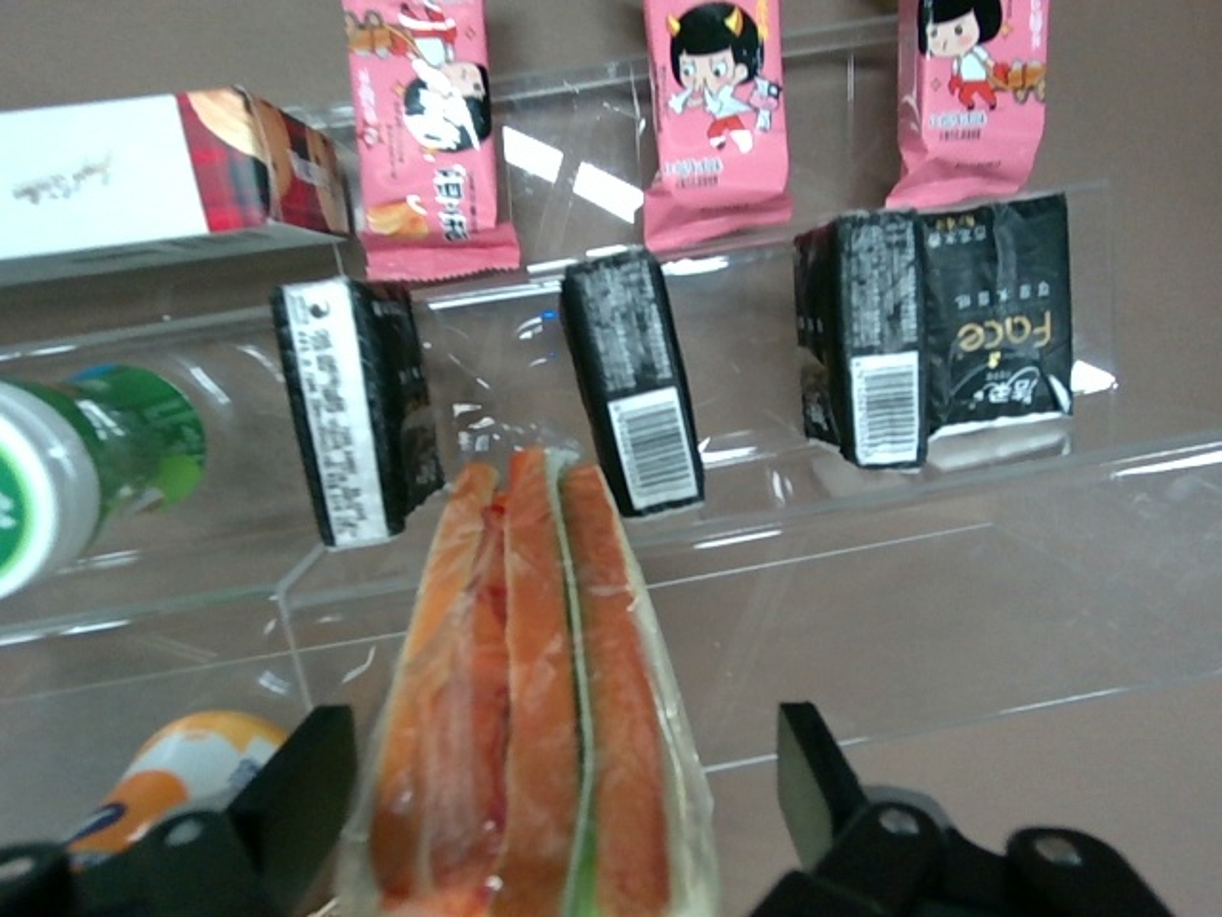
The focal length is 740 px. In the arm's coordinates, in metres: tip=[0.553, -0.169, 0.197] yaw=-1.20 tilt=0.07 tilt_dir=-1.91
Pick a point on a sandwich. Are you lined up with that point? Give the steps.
Sandwich: pixel (526, 690)
Going straight down, the gripper lands at: (573, 712)
Error right in the picture: about -0.008 m
Error up in the picture: about 0.014 m
Picture right, in the arm's axes = (cos(yaw), sin(yaw)) = (cos(-1.20), sin(-1.20)) = (0.362, -0.932)
Picture up, in the arm's axes = (-sin(yaw), cos(yaw)) = (0.932, 0.362)
Move = error right * picture right + error up * picture up = -0.008 * (0.362, -0.932) + 0.014 * (0.932, 0.362) = (0.010, 0.013) m
Target = tip + move = (0.553, -0.169) + (0.010, 0.013) = (0.563, -0.156) m
Distance to move = sqrt(0.010^2 + 0.013^2) = 0.016 m
Lined up (within 0.02 m)? 0.016 < 0.02, so yes
